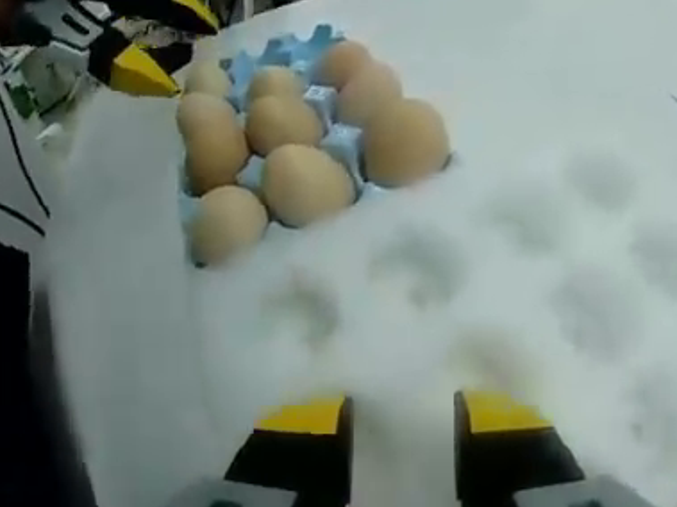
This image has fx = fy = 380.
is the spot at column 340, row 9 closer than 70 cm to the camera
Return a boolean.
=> True
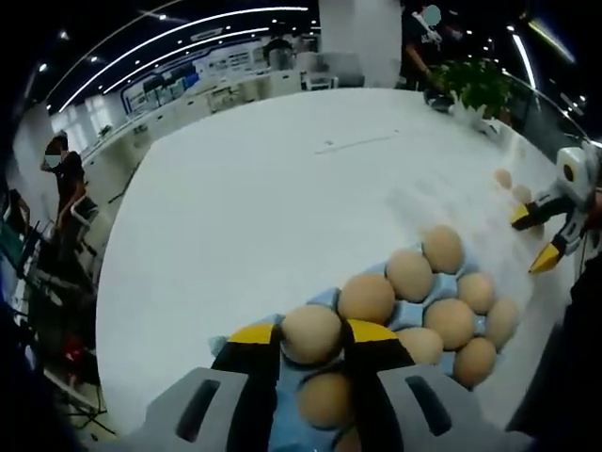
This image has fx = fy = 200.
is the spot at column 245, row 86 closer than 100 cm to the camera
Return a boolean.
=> False
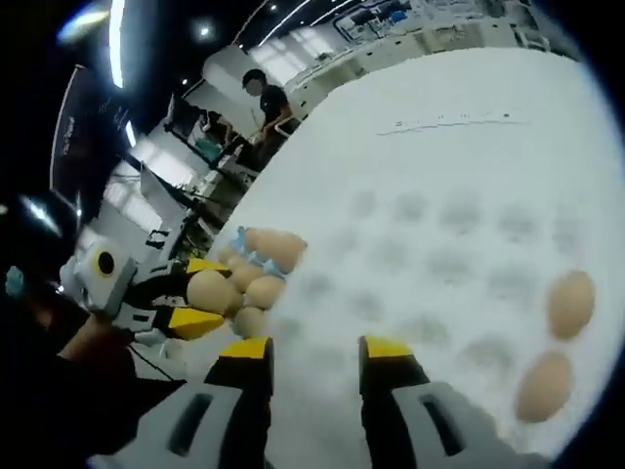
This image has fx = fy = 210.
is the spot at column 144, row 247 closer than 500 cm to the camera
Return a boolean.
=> True
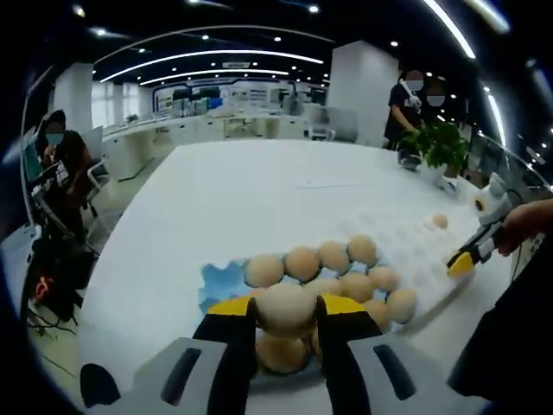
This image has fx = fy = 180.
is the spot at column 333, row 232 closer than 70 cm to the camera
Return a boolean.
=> True
